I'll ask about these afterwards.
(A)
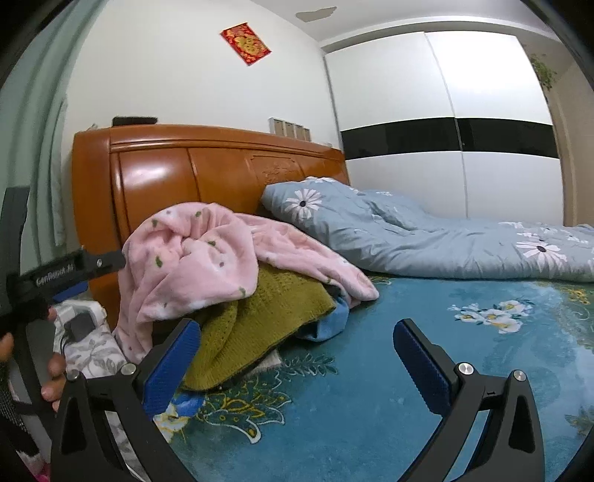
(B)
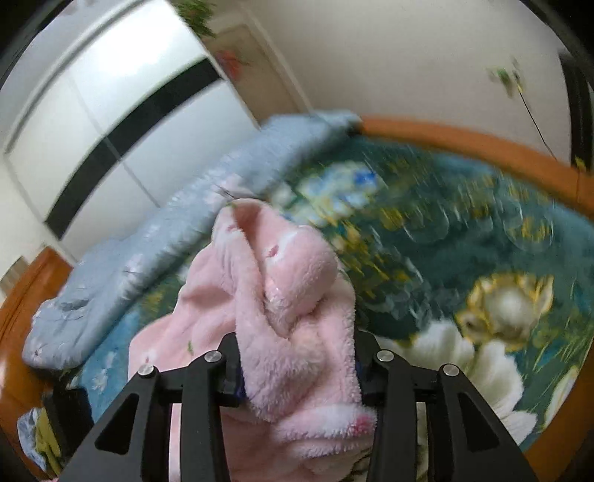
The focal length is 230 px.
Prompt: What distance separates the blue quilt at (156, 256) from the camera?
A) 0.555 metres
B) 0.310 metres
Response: A

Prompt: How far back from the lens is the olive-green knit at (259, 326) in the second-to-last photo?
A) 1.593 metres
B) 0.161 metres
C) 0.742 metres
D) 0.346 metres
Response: D

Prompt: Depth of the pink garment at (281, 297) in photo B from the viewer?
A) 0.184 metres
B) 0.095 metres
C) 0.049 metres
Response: B

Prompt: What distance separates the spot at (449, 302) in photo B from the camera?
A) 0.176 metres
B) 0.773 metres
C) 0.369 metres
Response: A

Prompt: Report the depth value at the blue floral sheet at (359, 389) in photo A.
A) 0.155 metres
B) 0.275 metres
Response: B

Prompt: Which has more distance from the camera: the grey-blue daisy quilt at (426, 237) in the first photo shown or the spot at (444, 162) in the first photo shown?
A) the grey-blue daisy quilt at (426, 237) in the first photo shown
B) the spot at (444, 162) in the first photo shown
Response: B

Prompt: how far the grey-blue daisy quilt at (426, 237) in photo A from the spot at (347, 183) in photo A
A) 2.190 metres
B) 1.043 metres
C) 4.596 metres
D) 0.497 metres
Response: B

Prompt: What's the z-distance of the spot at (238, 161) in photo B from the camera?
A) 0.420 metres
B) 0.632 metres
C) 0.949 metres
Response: B

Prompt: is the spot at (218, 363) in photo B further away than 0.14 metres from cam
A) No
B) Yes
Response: A

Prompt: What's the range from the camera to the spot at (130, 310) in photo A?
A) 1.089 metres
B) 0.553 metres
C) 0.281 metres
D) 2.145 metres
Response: C

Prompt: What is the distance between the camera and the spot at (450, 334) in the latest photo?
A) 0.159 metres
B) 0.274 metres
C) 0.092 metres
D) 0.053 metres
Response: A

